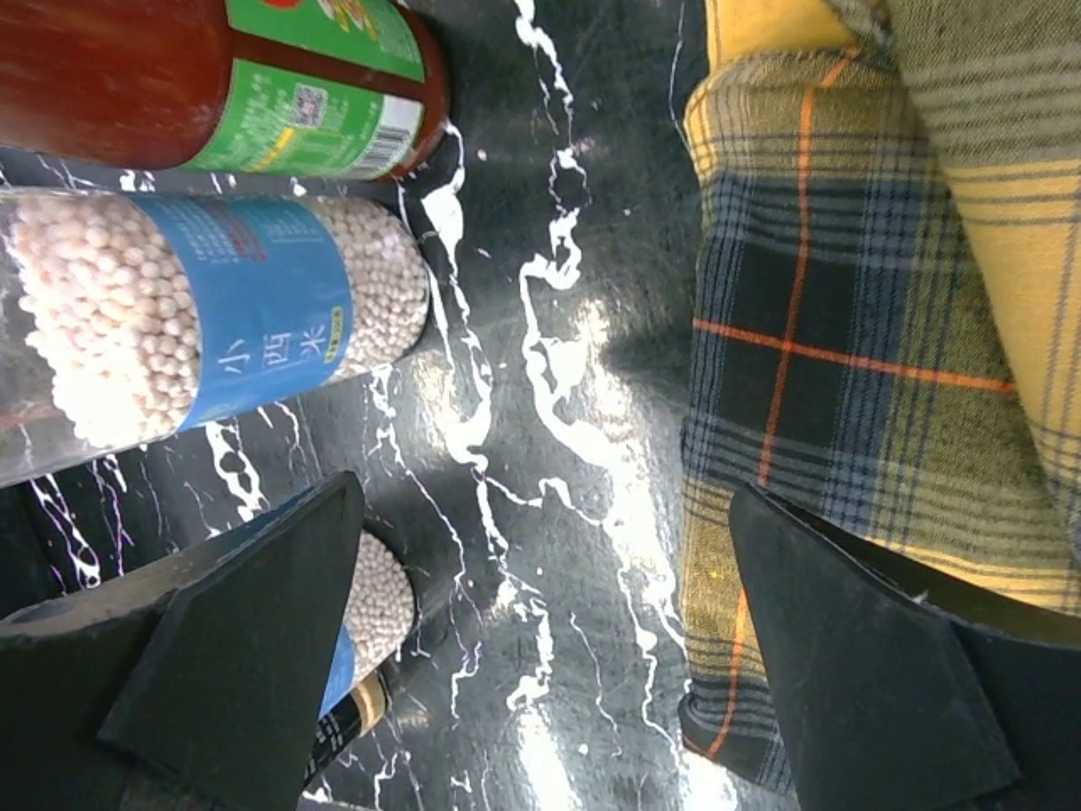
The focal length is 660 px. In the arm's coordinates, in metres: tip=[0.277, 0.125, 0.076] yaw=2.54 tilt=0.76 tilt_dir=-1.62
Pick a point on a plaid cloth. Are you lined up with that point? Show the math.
Plaid cloth: at (887, 147)
Going straight down, the gripper lands at: (635, 430)
Gap right in the picture ≈ 0.064 m
Gap up in the picture ≈ 0.075 m
Picture right, in the arm's axes = (cos(yaw), sin(yaw)) = (cos(2.54), sin(2.54)) = (-0.824, 0.566)
Picture up, in the arm's axes = (-sin(yaw), cos(yaw)) = (-0.566, -0.824)
Move = gap right * picture right + gap up * picture up = 0.064 * (-0.824, 0.566) + 0.075 * (-0.566, -0.824) = (-0.095, -0.026) m
New position = tip + move = (0.277, 0.125) + (-0.095, -0.026) = (0.182, 0.099) m
Distance to move = sqrt((-0.095)^2 + (-0.026)^2) = 0.098 m
Lined up (within 0.02 m)? 0.098 >= 0.02, so no
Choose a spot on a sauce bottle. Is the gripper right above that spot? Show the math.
Sauce bottle: at (328, 88)
Going straight down, the gripper lands at: (635, 430)
Gap right in the picture ≈ -0.056 m
Gap up in the picture ≈ 0.092 m
Picture right, in the arm's axes = (cos(yaw), sin(yaw)) = (cos(2.54), sin(2.54)) = (-0.824, 0.566)
Picture up, in the arm's axes = (-sin(yaw), cos(yaw)) = (-0.566, -0.824)
Move = gap right * picture right + gap up * picture up = -0.056 * (-0.824, 0.566) + 0.092 * (-0.566, -0.824) = (-0.006, -0.108) m
New position = tip + move = (0.277, 0.125) + (-0.006, -0.108) = (0.271, 0.017) m
Distance to move = sqrt((-0.006)^2 + (-0.108)^2) = 0.108 m
Lined up (within 0.02 m)? 0.108 >= 0.02, so no
